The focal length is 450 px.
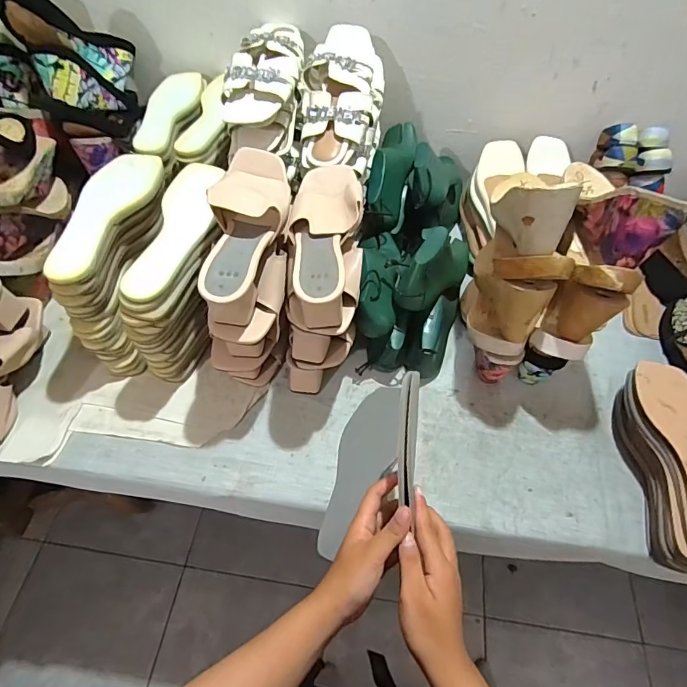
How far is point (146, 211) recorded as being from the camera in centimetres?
61.2

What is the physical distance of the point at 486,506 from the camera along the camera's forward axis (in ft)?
1.914

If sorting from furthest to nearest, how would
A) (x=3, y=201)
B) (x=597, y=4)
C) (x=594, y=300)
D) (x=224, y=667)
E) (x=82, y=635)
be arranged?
(x=82, y=635)
(x=597, y=4)
(x=3, y=201)
(x=594, y=300)
(x=224, y=667)

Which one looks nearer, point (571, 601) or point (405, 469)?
point (405, 469)

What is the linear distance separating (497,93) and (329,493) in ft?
2.337

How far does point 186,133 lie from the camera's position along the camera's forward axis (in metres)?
0.715

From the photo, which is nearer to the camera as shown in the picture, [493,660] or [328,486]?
[328,486]

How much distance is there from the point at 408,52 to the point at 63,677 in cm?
152.1

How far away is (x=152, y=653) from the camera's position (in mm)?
1088

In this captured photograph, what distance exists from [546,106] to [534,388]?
1.587ft

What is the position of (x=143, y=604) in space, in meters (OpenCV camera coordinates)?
(-0.518, 0.676, 1.152)

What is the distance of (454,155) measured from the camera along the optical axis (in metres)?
0.866

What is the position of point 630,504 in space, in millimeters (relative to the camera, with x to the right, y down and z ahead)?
(380, 214, 591)

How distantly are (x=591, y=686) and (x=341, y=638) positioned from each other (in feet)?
2.020

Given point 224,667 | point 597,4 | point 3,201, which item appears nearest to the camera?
point 224,667

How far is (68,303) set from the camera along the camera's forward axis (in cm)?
54.3

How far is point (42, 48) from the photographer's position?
641 mm

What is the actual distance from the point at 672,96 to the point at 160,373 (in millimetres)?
945

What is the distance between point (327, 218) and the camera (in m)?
0.553

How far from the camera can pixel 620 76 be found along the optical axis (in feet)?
2.382

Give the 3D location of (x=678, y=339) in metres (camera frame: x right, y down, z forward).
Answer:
(0.524, -0.006, 0.696)

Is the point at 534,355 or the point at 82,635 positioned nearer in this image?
the point at 534,355

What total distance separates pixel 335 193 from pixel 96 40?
19.27 inches
